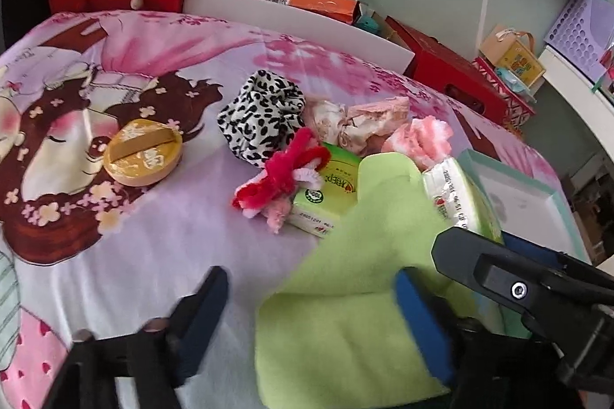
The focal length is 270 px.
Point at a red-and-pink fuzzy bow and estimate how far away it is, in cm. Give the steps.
Position in the image: (281, 178)
Edge pixels: (250, 218), (320, 144)
Size in the image = √((320 - 250)² + (218 - 144)²) = 102 px
True size ≈ 5.6 cm
Distance = focal length · true size / size in the image = 270 · 5.6 / 102 = 14.8 cm
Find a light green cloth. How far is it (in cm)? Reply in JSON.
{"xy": [356, 294], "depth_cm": 12.3}
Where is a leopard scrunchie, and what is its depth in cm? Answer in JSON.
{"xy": [263, 112], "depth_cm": 14.3}
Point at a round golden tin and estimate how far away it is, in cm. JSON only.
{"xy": [143, 151], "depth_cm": 13.7}
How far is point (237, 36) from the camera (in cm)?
29.6
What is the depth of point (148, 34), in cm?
24.0
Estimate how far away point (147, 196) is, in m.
0.139
